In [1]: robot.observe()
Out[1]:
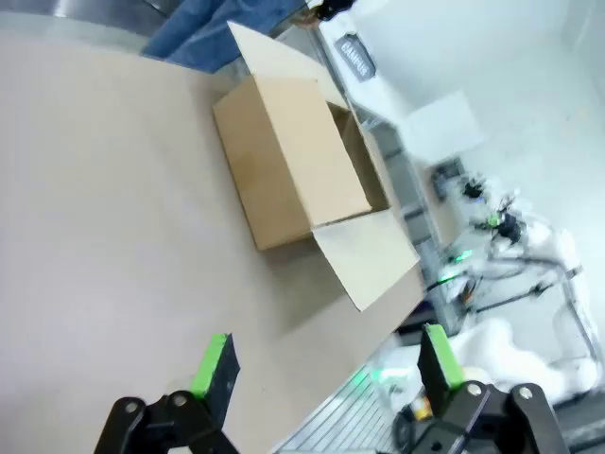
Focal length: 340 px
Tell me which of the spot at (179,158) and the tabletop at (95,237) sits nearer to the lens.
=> the tabletop at (95,237)
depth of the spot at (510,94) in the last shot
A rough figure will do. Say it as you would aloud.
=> two hundred sixty-eight centimetres
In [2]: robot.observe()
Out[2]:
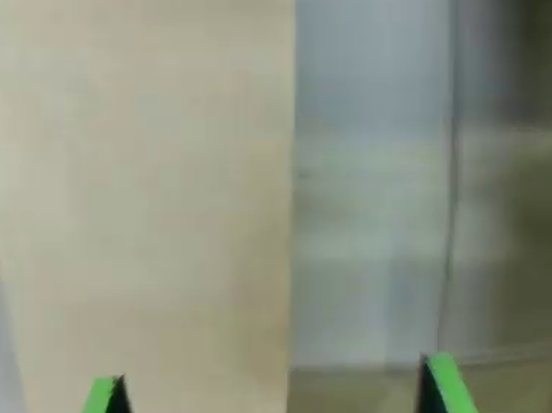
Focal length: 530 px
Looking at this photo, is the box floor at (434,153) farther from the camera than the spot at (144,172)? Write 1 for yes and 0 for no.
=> 1
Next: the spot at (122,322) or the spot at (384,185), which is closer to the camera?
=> the spot at (122,322)
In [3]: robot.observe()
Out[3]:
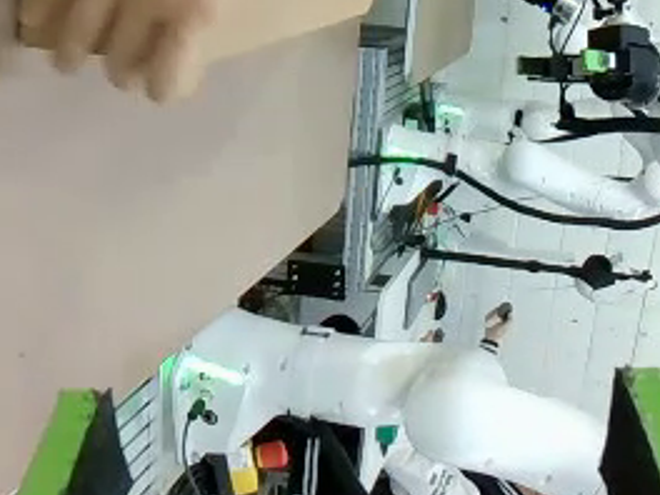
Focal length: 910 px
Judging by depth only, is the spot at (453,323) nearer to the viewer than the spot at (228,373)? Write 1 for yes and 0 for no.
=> 0
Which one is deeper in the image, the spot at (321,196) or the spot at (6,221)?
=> the spot at (321,196)
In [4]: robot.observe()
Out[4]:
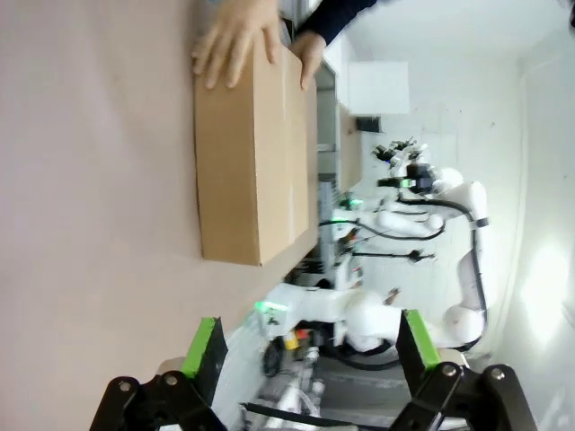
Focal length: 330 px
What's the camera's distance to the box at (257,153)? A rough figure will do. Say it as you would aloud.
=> forty-four centimetres
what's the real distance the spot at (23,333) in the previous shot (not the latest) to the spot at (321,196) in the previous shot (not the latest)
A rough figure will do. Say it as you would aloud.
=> sixty-two centimetres
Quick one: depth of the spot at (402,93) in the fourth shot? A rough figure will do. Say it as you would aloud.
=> two hundred eight centimetres
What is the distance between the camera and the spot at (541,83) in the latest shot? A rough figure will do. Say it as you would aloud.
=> two hundred eleven centimetres
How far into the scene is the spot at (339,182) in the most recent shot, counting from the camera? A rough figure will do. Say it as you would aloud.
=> one hundred ninety-nine centimetres
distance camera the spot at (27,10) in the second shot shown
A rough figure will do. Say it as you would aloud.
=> eighteen centimetres
